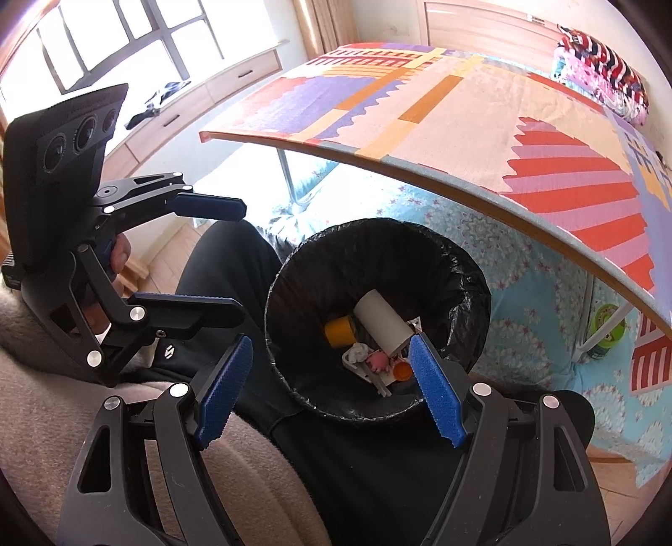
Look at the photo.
1. Compare the surface at (x=418, y=119) with the bin located at (x=378, y=261): which one is closer to the camera? Reply in plain English.
Between the surface at (x=418, y=119) and the bin located at (x=378, y=261), the one closer to the camera is the surface at (x=418, y=119).
2. Please tell me the depth of the surface at (x=409, y=476) as seen from the camera. [centimeters] Reply in plain English.
Along the camera's viewing axis, the surface at (x=409, y=476) is 18.4 centimeters out.
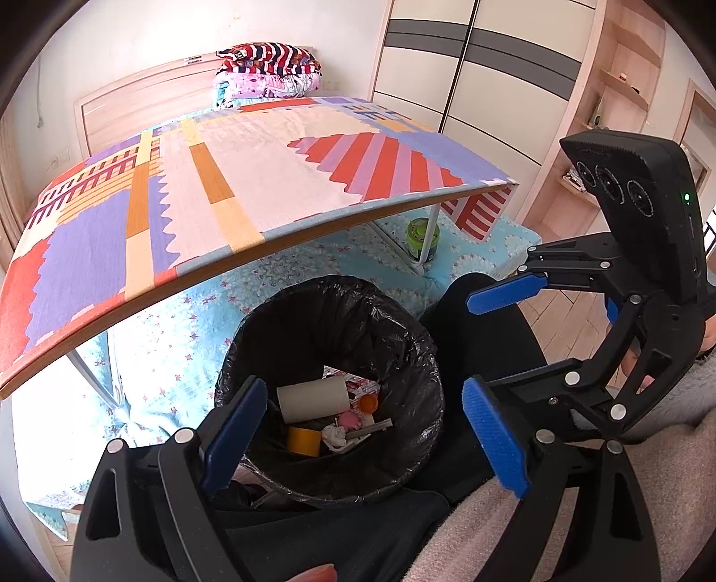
3. Compare the orange cap located at (x=369, y=404) with the colourful patterned cloth located at (x=233, y=179): which one is closer to the camera? Reply in plain English.
Between the orange cap located at (x=369, y=404) and the colourful patterned cloth located at (x=233, y=179), the one closer to the camera is the colourful patterned cloth.
4. Please tell me the depth of the white cardboard roll located at (x=312, y=397) as seen from the camera. [centimeters] Reply in plain English.
Along the camera's viewing axis, the white cardboard roll located at (x=312, y=397) is 36.3 centimeters out.
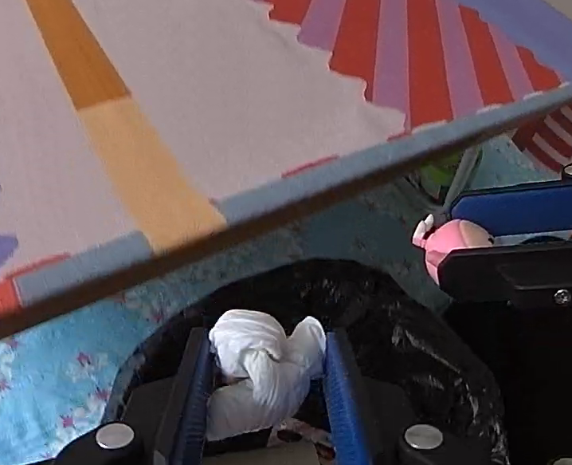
5. Compare the bin located at (x=460, y=363) with the white tissue wad located at (x=262, y=363): which one is closer to the camera? Reply in plain English.
Between the bin located at (x=460, y=363) and the white tissue wad located at (x=262, y=363), the one closer to the camera is the white tissue wad.
6. Please tell me the depth of the surface at (x=506, y=68) as seen from the camera. [centimeters] Reply in plain English.
Along the camera's viewing axis, the surface at (x=506, y=68) is 28.3 centimeters out.
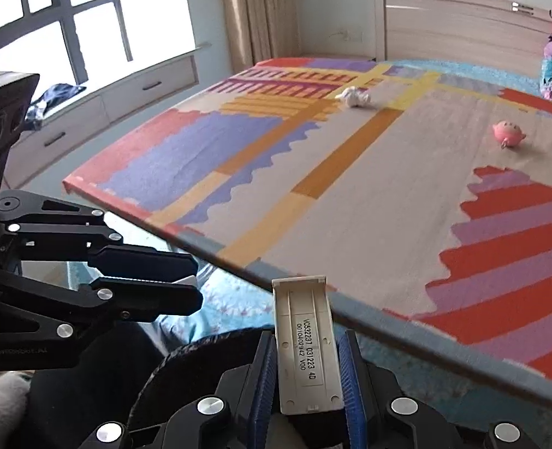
7. Compare the crumpled white tissue located at (x=354, y=97) with the printed label located at (x=307, y=344): which one is closer to the camera? Reply in plain English.
Between the crumpled white tissue located at (x=354, y=97) and the printed label located at (x=307, y=344), the one closer to the camera is the printed label.
8. Please tell me the depth of the surface at (x=320, y=82) as seen from the camera. [centimeters] Reply in plain English.
Along the camera's viewing axis, the surface at (x=320, y=82) is 48.0 centimeters out.
